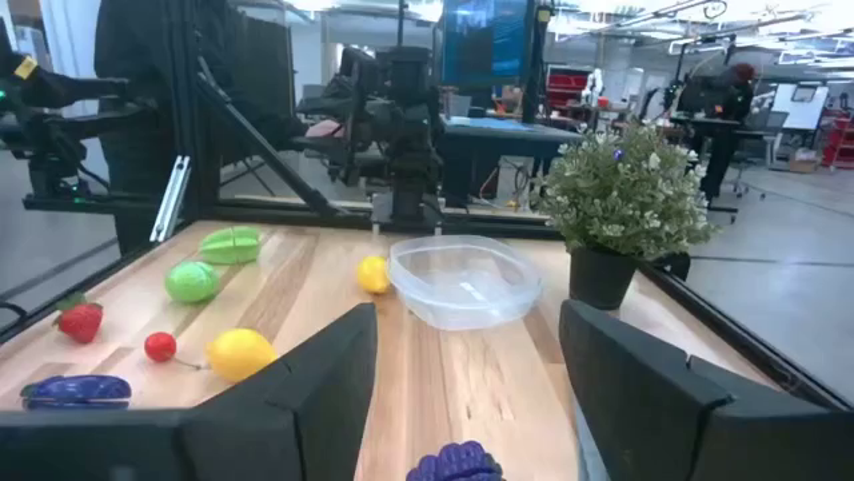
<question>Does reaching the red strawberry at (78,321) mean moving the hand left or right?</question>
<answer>left</answer>
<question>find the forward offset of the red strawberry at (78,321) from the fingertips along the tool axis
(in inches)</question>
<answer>9.6in</answer>
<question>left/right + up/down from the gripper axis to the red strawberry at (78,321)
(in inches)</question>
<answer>left: 13.0in, then down: 5.8in</answer>
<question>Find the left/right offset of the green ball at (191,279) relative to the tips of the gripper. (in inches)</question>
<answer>left: 10.4in</answer>
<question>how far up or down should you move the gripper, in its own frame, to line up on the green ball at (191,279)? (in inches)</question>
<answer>down: 5.6in</answer>
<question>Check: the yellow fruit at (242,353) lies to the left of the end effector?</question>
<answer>yep</answer>
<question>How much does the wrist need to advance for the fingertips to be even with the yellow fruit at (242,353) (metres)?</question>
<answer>0.196m</answer>
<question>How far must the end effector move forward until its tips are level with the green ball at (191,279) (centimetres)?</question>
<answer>31.9cm</answer>
